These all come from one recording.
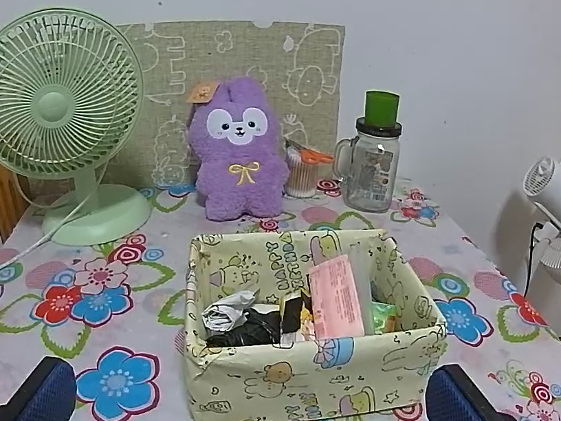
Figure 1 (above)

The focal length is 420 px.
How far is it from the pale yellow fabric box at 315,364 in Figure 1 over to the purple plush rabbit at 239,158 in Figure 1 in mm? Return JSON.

{"estimate_mm": 384}

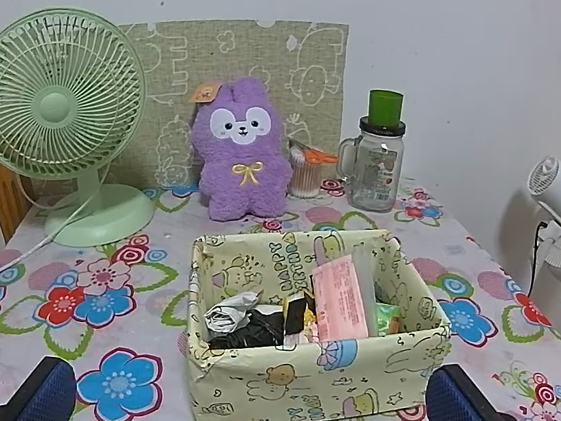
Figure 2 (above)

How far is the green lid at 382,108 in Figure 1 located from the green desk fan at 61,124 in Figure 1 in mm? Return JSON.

{"estimate_mm": 437}

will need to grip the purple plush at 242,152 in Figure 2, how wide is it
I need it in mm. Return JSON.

{"estimate_mm": 125}

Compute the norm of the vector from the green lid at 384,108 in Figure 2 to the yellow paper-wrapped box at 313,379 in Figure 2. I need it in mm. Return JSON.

{"estimate_mm": 438}

